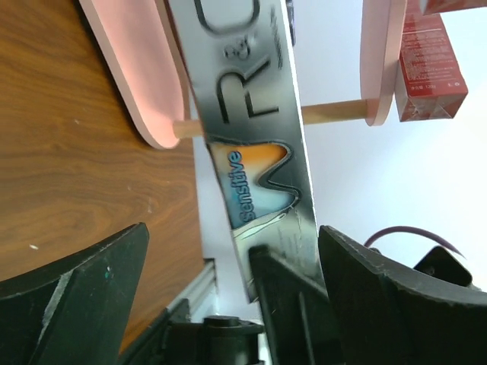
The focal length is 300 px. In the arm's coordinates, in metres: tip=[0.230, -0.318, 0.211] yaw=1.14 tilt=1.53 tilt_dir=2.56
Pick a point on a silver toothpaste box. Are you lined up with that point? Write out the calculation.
Silver toothpaste box: at (236, 47)
Where the gripper would land, going straight down: left of the image
Gap right in the image ≈ -0.062 m (measured in the arm's xy plane; from this camera angle, the point appears right of the landing spot)
Gap up in the image ≈ 0.058 m
Image right, in the arm's axes = (cos(yaw), sin(yaw)) = (cos(1.14), sin(1.14)) = (0.418, 0.909)
Image up, in the arm's axes = (-sin(yaw), cos(yaw)) = (-0.909, 0.418)
Move = gap right × image right + gap up × image up = -0.062 × (0.418, 0.909) + 0.058 × (-0.909, 0.418) = (-0.079, -0.032) m
Target = tip + move = (0.230, -0.318) + (-0.079, -0.032) = (0.151, -0.350) m
Distance to move = √((-0.079)² + (-0.032)²) = 0.085 m
Lined up (within 0.02 m)? 0.085 ≥ 0.02, so no
